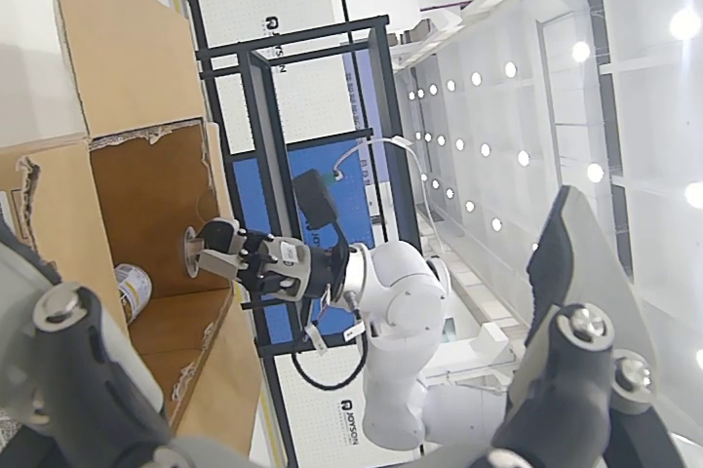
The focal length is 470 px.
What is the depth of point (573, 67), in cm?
528.6
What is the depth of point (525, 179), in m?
6.291
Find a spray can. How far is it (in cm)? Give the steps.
Position in the image: (131, 281)
Endpoints: (130, 264), (140, 310)
Size in pixels = √((140 − 130)² + (310 − 264)²) = 47 px
Real size ≈ 5.6 cm
Distance from the camera = focal length × real size / size in pixels = 470 × 5.6 / 47 = 56.0 cm
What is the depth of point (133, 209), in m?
0.599
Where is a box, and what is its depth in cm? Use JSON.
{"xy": [118, 191], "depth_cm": 59.6}
